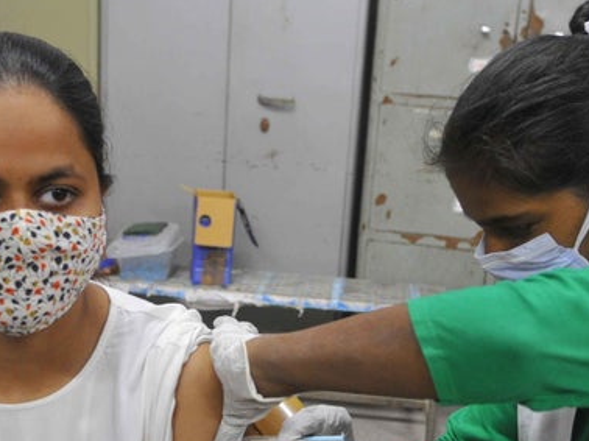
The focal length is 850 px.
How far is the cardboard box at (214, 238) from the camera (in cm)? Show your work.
Edge pixels: (216, 190), (212, 286)
True size ≈ 39.1 cm
Size in pixels = √((216 − 212)² + (286 − 190)²) = 96 px
Distance = focal length × true size / size in pixels = 850 × 39.1 / 96 = 346.2 cm
